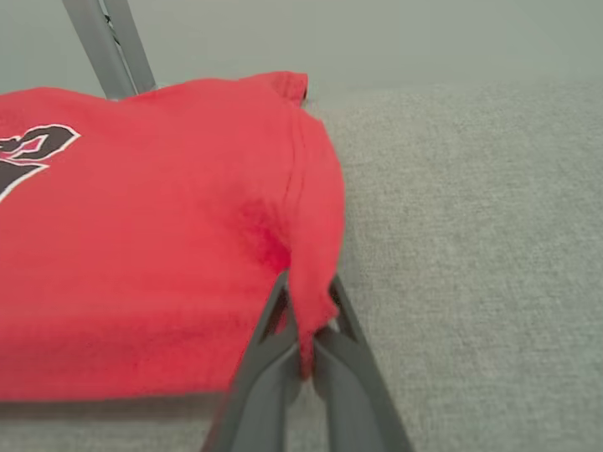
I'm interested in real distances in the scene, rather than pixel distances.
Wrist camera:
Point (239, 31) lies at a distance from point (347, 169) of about 40.6 cm.
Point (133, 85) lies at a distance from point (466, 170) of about 51.6 cm.
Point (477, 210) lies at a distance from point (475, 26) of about 45.6 cm.
